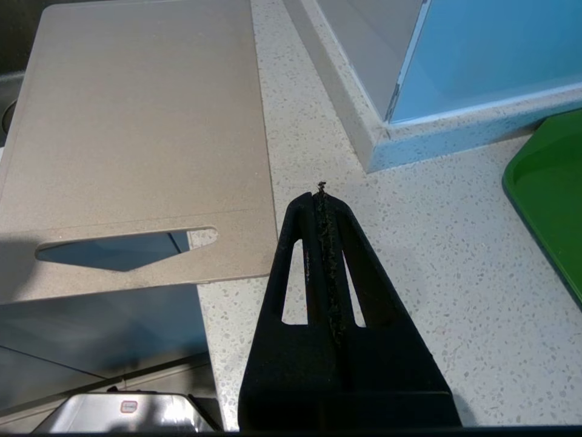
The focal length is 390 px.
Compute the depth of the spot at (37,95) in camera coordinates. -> Looks like 404 millimetres.
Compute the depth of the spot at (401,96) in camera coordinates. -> Looks like 312 millimetres.
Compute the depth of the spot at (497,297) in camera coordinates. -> Looks like 312 millimetres.
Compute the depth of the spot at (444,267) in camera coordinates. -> Looks like 324 millimetres.
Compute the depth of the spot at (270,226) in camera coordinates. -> Looks like 334 millimetres.
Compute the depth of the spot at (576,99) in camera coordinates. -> Looks like 368 millimetres.
